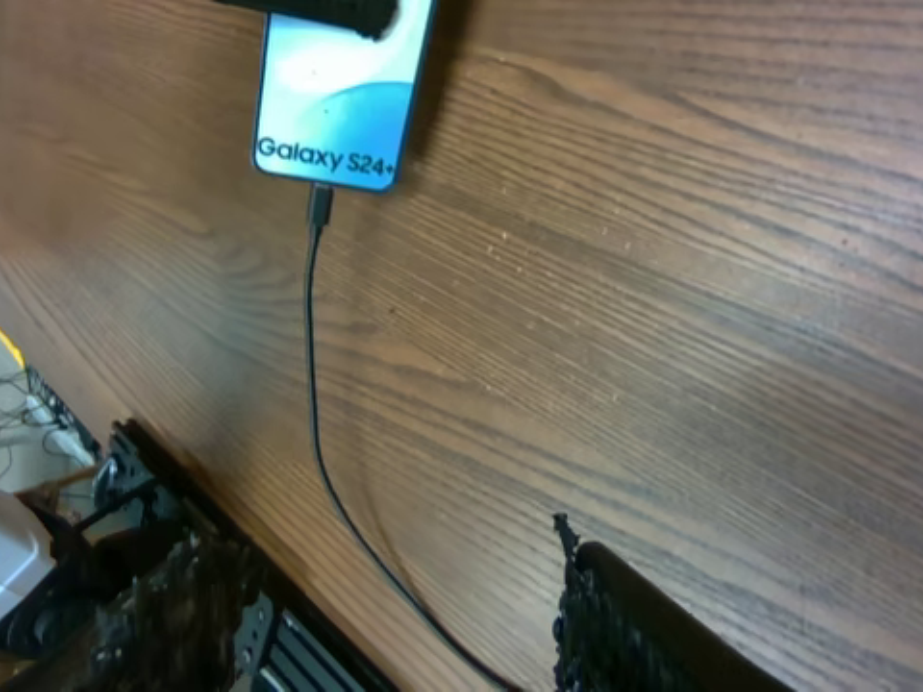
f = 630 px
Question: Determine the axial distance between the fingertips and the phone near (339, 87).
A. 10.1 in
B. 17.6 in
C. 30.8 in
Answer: A

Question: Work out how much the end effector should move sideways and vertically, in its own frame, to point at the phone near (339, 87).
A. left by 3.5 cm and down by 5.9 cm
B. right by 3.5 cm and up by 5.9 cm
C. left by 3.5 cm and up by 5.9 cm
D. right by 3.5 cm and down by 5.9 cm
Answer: C

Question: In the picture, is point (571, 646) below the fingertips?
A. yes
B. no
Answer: A

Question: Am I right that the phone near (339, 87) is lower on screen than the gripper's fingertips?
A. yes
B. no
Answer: B

